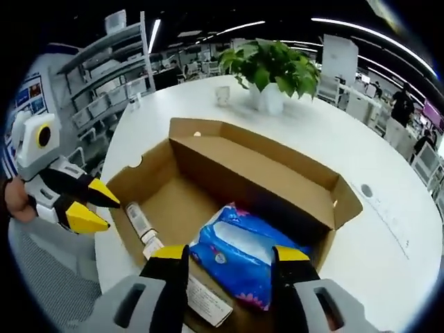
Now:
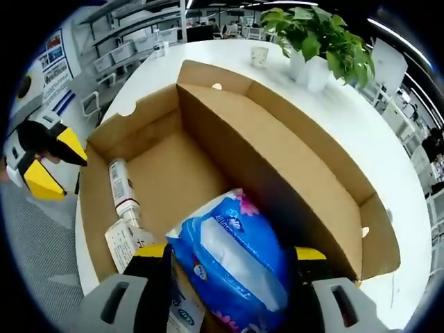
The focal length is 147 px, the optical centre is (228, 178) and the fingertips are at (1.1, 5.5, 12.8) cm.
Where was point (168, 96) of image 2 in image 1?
[165, 147]
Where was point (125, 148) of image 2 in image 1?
[137, 193]
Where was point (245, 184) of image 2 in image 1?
[236, 199]
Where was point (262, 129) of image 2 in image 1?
[237, 159]
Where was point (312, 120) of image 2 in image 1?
[274, 141]
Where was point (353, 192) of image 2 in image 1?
[322, 183]
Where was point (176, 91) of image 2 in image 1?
[169, 143]
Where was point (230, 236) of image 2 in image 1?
[235, 227]
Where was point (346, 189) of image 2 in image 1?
[316, 183]
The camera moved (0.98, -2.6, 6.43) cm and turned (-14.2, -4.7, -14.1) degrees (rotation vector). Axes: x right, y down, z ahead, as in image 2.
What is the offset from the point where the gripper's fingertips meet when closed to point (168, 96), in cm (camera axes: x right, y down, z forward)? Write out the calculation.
Same point in image 1: (165, 147)
Lens distortion: too large to triangulate
Depth by eye ≈ 16.8 cm
Right of the camera ≈ -8.3 cm
Down from the camera ≈ -11.4 cm
From the fingertips = (right, down, depth) - fingertips = (-8.3, -11.4, 16.8) - (1.1, 5.5, 12.8) = (-9.4, -16.9, 4.0) cm
If I closed now, would that point be between the fingertips? no
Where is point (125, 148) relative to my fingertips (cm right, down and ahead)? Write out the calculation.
Same point in image 1: (137, 193)
Lens distortion: too large to triangulate
Depth by eye ≈ 18.0 cm
Right of the camera ≈ -15.6 cm
Down from the camera ≈ -4.5 cm
From the fingertips = (right, down, depth) - fingertips = (-15.6, -4.5, 18.0) - (1.1, 5.5, 12.8) = (-16.7, -10.0, 5.2) cm
If I closed now, would that point be between the fingertips? no
